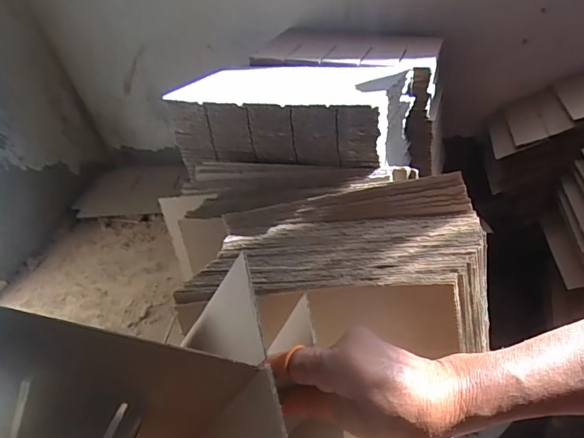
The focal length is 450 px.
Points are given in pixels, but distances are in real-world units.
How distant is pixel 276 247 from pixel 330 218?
0.07 metres

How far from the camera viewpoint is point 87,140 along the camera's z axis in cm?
101.3

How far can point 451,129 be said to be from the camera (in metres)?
0.86

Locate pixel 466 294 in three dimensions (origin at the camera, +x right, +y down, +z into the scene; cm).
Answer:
(16.8, 7.2, 40.5)

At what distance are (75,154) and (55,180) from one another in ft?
0.23

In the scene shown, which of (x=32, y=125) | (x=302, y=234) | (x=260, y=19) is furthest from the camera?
(x=32, y=125)

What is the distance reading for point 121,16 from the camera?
87.3 cm

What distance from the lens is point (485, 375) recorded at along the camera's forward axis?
0.26 metres

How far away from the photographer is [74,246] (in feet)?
2.92

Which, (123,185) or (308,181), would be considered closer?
(308,181)

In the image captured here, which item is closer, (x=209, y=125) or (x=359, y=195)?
(x=359, y=195)

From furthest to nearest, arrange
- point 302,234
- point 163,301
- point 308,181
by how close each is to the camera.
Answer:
point 163,301 > point 308,181 > point 302,234

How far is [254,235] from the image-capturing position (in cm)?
51.7

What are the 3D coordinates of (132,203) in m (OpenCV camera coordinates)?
(-0.294, -0.021, 0.945)

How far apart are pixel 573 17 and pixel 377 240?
64.7cm

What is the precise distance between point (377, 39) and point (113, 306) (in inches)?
23.97

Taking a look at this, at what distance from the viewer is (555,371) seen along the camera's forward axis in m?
0.25

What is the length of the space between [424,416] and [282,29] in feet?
2.40

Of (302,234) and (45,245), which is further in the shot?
(45,245)

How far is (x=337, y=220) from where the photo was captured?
506 mm

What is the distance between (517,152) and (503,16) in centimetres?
24.2

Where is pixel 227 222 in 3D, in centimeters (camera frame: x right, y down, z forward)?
(-7.0, 0.8, 54.9)

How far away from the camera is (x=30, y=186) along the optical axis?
898 millimetres
